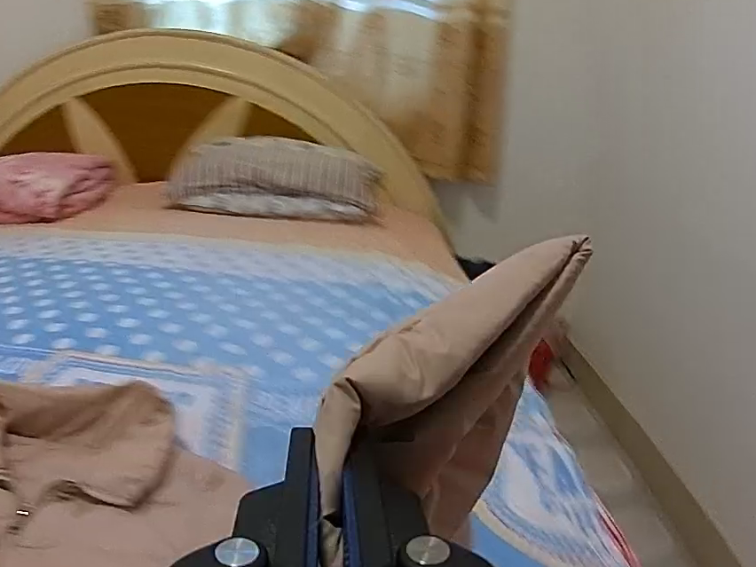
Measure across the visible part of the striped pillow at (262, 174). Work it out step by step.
Physical span ≈ 61.2 cm
Edges: (177, 169), (379, 181)
Span in the image = √((379 - 177)² + (181 - 169)²) = 202 px
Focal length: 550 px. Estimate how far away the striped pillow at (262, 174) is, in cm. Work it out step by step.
Depth = focal length × physical span / span in the image = 550 × 61.2 / 202 = 166.6 cm
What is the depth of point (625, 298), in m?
1.626
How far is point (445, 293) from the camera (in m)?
1.090
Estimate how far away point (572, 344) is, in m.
1.988
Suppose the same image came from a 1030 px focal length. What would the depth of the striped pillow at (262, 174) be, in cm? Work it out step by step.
Depth = focal length × physical span / span in the image = 1030 × 61.2 / 202 = 312.1 cm
